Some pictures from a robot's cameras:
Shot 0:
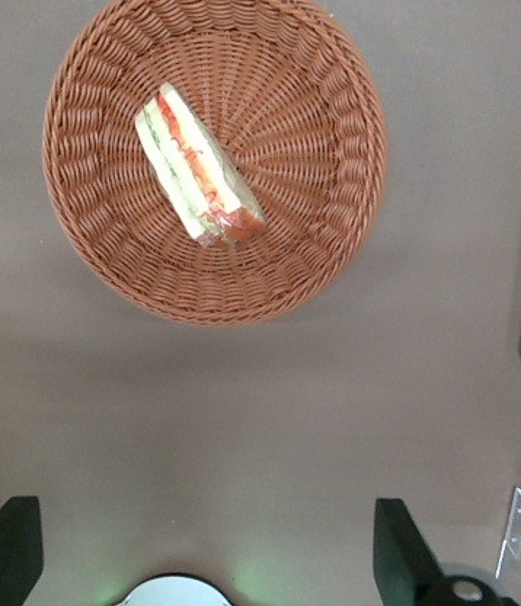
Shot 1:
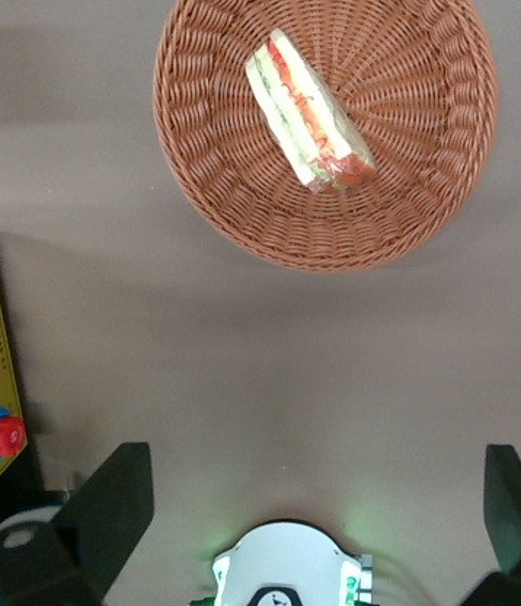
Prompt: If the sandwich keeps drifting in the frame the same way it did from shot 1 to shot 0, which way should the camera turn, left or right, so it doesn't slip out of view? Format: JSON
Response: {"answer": "left"}

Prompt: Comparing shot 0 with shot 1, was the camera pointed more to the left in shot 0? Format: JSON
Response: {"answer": "no"}

